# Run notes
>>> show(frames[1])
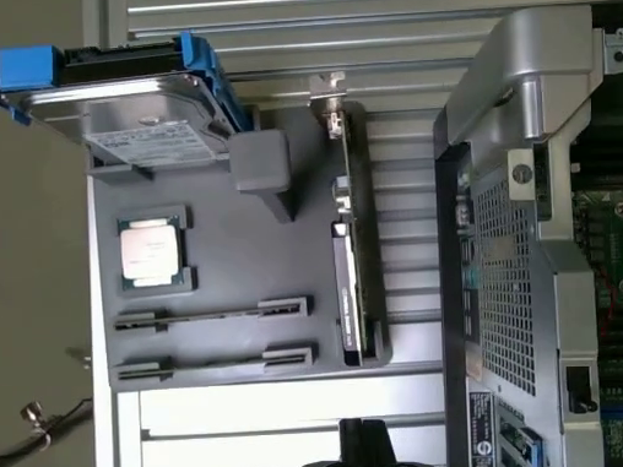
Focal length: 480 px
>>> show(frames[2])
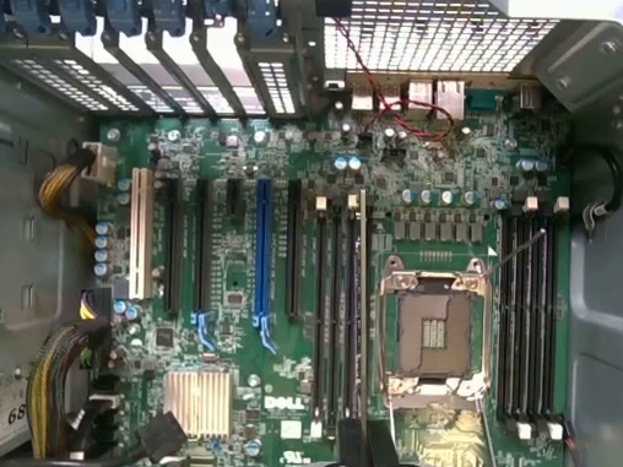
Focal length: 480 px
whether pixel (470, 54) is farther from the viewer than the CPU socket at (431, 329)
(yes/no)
no
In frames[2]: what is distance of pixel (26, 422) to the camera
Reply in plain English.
Roughly 274 millimetres.
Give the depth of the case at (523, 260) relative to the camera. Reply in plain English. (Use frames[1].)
I'd say 237 millimetres.
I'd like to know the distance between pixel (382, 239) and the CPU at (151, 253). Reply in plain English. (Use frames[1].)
176 millimetres or so.
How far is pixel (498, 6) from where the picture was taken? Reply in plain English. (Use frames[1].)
That's 391 millimetres.
